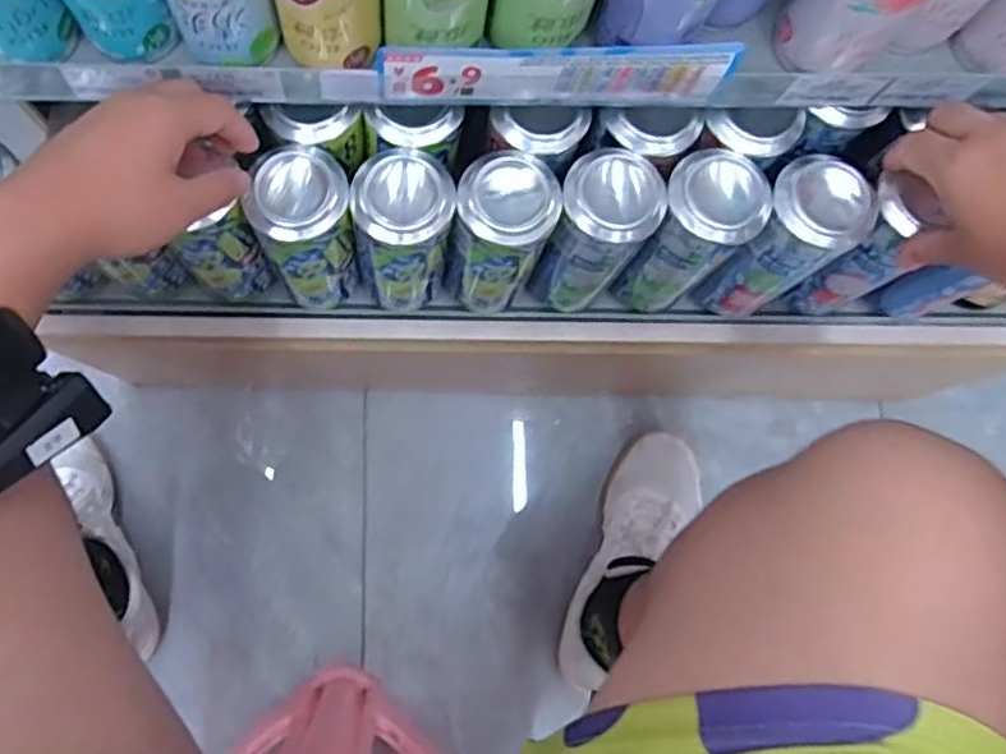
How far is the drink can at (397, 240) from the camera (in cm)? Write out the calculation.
Opposite edges: (401, 147), (401, 313)
Physical size ≈ 11.8 cm
Size in the image = 313 − 147 = 166 px
Focal length ≈ 760 px
Distance from the camera = focal length × physical size ÷ size in the image = 760 × 11.8 ÷ 166 = 54.0 cm
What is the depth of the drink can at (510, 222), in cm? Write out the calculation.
Opposite edges: (532, 155), (458, 303)
Physical size ≈ 11.7 cm
Size in the image = √((532 − 458)² + (303 − 155)²) = 165 px
Distance from the camera = focal length × physical size ÷ size in the image = 760 × 11.7 ÷ 165 = 53.9 cm
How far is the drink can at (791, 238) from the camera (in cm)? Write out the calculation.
Opposite edges: (839, 159), (727, 317)
Physical size ≈ 13.8 cm
Size in the image = √((839 − 727)² + (317 − 159)²) = 194 px
Distance from the camera = focal length × physical size ÷ size in the image = 760 × 13.8 ÷ 194 = 54.1 cm
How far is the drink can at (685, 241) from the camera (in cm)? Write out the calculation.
Opposite edges: (731, 151), (648, 312)
Physical size ≈ 13.0 cm
Size in the image = √((731 − 648)² + (312 − 151)²) = 181 px
Distance from the camera = focal length × physical size ÷ size in the image = 760 × 13.0 ÷ 181 = 54.6 cm
